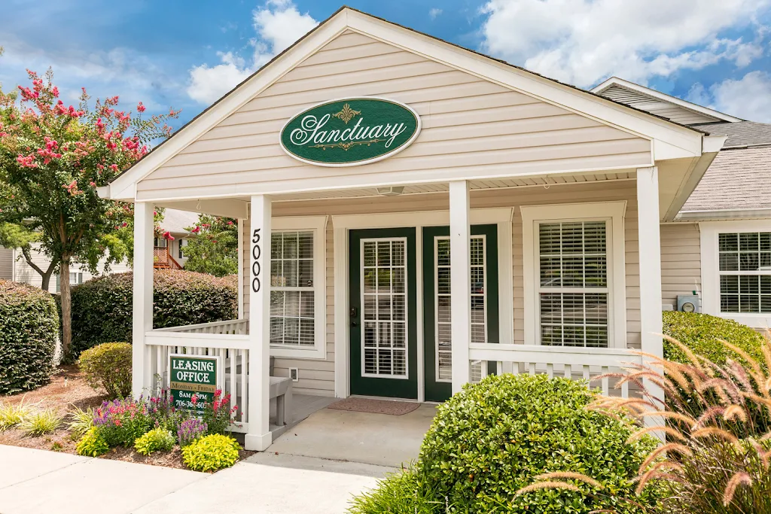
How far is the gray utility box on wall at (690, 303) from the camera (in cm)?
832.8
